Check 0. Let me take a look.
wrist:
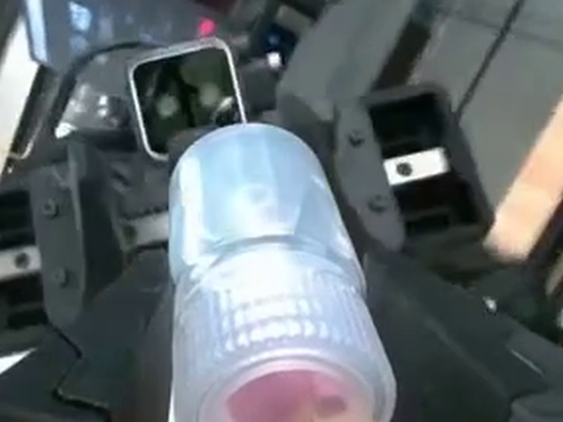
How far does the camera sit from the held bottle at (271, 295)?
It's 3 in away.
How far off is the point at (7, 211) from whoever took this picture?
Maybe 8 in.
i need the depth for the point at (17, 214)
The camera is 8 in from the point at (17, 214).
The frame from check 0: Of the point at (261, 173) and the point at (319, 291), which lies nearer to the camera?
It looks like the point at (319, 291) is nearer.
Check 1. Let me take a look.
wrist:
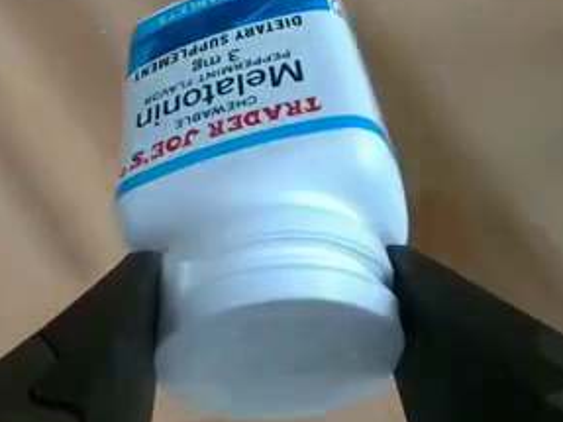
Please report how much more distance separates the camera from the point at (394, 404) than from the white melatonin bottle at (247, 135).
Estimated 8 in.
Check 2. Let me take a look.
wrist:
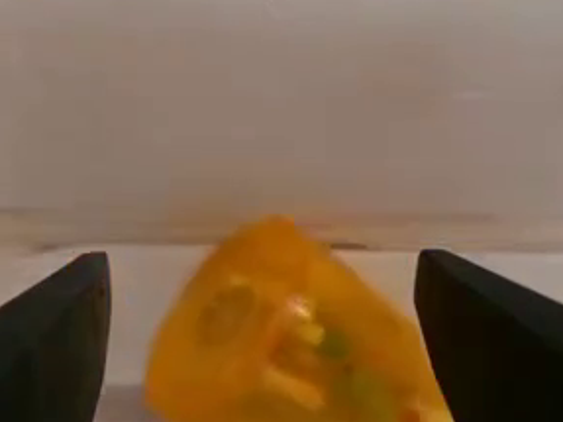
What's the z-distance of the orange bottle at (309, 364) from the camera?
Approximately 5 in.
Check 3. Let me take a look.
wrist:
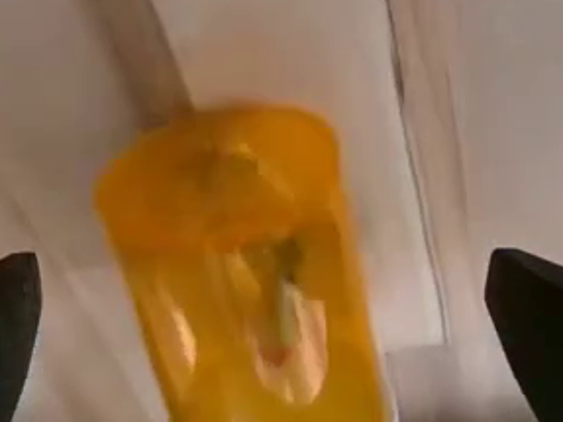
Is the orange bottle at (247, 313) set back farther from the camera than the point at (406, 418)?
no
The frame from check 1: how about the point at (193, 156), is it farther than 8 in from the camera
no
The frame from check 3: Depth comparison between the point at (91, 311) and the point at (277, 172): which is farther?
It would be the point at (91, 311).
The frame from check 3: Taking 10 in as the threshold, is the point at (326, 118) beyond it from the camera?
no
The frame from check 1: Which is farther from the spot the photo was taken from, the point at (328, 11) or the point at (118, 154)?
That would be the point at (118, 154).
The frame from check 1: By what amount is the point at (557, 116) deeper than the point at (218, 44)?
Around 5 in, I think.
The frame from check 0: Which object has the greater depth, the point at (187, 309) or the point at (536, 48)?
It would be the point at (536, 48).
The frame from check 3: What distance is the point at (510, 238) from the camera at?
About 5 in from the camera.
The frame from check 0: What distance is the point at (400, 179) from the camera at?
That's 9 in.
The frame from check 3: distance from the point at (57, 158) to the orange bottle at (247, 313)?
About 2 in apart.
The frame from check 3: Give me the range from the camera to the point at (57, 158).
It's roughly 5 in from the lens.
